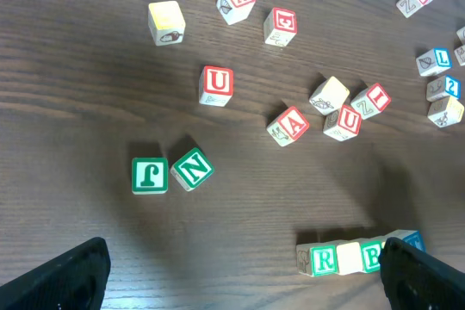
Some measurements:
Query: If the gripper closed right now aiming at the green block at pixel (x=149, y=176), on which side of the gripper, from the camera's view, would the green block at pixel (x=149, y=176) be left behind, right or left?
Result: left
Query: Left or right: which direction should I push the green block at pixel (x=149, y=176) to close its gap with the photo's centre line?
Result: right
